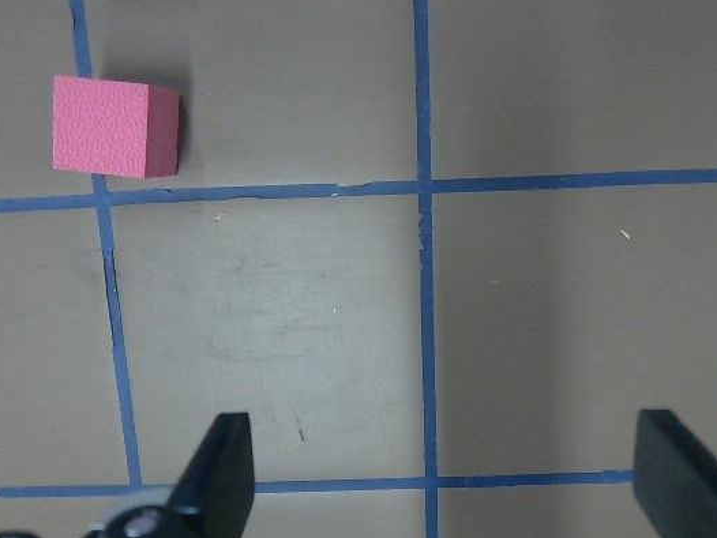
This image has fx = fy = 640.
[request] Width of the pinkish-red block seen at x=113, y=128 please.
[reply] 80 millimetres
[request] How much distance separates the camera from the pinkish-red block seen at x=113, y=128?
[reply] 403 millimetres
